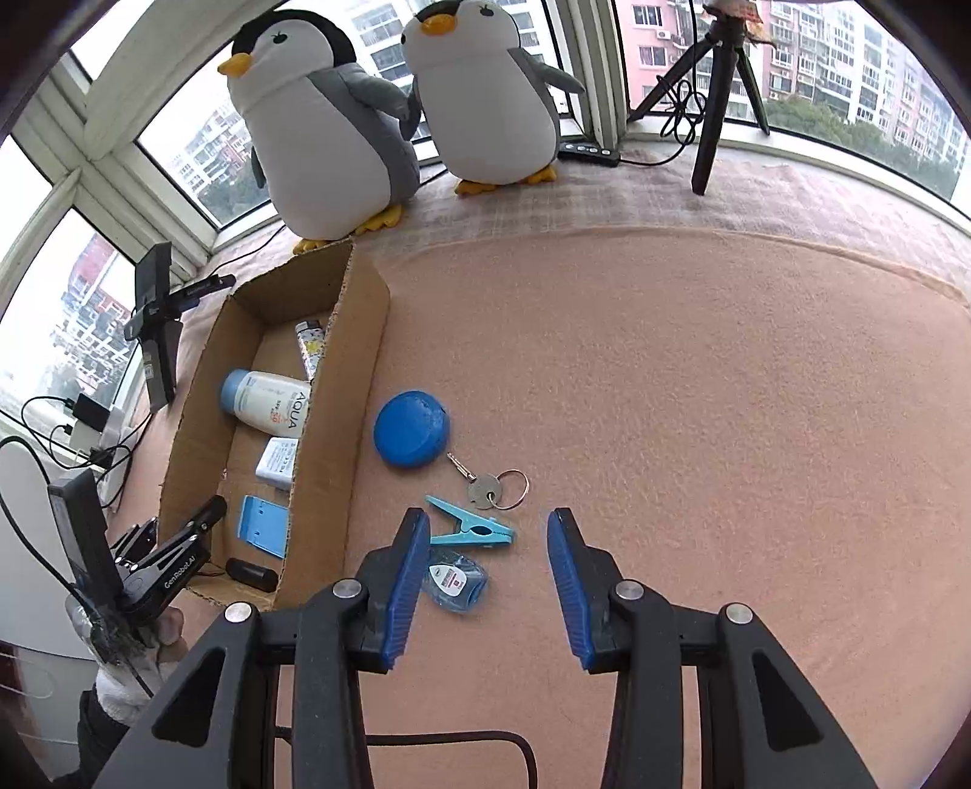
Q: Which object lies further away from the lens, the cardboard box @ (291, 291) or the round blue disc @ (412, 420)? Reply in plain English.
A: Of the two, the cardboard box @ (291, 291) and the round blue disc @ (412, 420), the farther is the cardboard box.
Q: How wide does the round blue disc @ (412, 420) measure in cm? Roughly is fine. Reply in plain English.
A: The physical width of the round blue disc @ (412, 420) comes out to 5cm.
